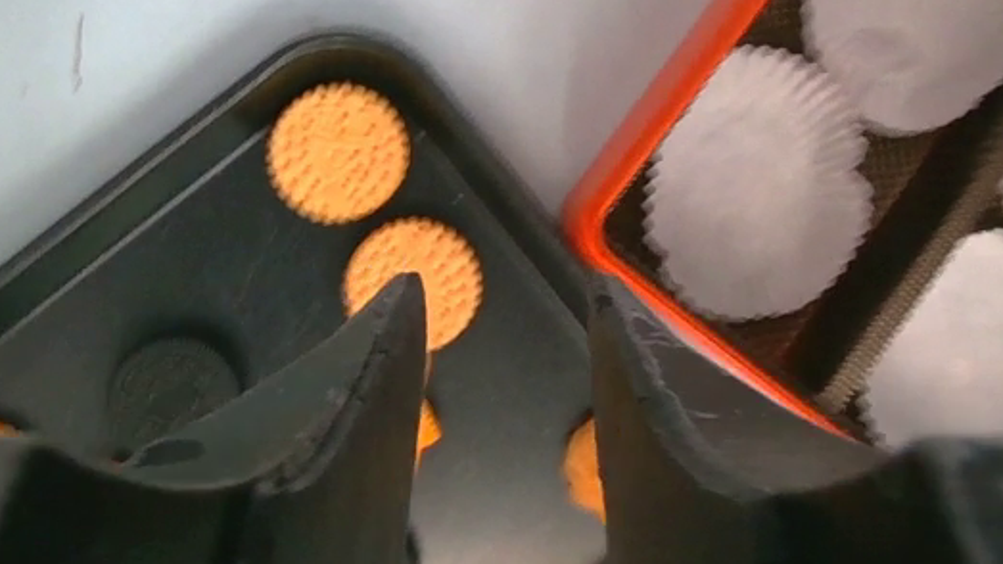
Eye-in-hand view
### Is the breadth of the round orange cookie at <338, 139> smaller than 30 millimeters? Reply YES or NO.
NO

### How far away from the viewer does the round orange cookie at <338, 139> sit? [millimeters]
298

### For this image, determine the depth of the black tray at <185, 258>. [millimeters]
298

